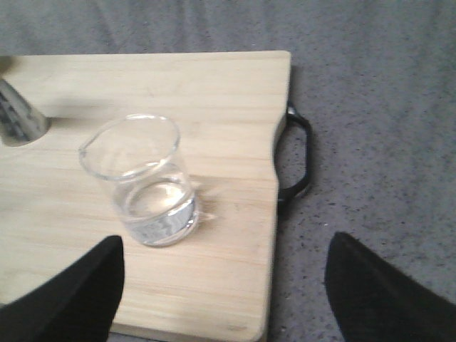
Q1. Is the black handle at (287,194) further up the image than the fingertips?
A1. yes

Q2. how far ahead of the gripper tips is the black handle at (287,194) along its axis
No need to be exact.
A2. 10cm

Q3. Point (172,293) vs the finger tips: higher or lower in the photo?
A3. lower

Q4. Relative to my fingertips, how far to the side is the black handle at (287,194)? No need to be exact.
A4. right: 4cm

